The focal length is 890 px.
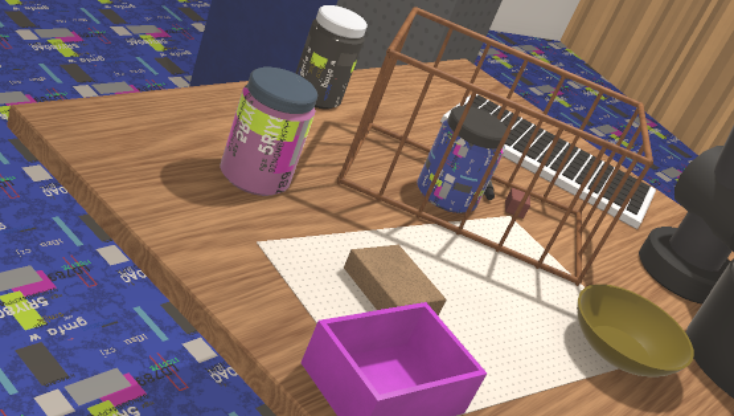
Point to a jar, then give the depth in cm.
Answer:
(269, 131), 88.2 cm

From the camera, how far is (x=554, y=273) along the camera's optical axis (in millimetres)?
996

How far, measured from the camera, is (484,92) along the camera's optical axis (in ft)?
3.01

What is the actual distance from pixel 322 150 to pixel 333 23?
0.16m

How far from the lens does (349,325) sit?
2.406 ft

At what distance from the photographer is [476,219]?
1049 mm

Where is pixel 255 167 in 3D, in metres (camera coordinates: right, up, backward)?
(-0.112, 0.041, -0.903)

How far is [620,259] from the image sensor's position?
1.09m

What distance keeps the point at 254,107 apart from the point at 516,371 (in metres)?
0.36

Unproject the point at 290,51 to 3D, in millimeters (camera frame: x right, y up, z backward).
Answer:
(-215, 439, -2514)

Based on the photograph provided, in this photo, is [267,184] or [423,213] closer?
[267,184]

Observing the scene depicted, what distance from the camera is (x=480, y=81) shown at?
1.43 metres

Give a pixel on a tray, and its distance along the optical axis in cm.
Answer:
[390,366], 76.8 cm

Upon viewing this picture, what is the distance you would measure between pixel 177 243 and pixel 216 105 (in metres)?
0.29

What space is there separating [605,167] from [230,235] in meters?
0.50

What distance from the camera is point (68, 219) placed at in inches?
87.29

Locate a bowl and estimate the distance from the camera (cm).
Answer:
(632,331), 94.5 cm

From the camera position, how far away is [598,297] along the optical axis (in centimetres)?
94.4
